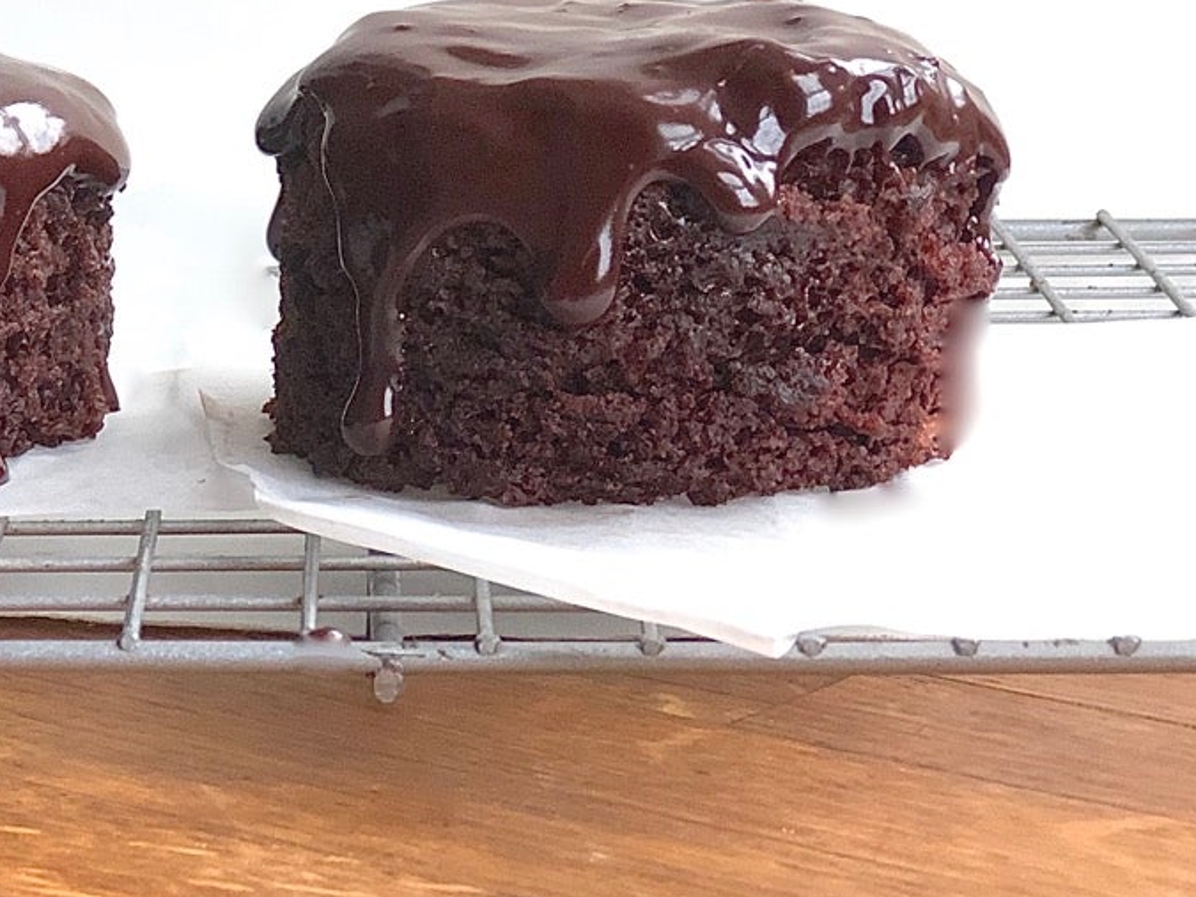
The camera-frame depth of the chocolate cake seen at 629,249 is 0.382 m.
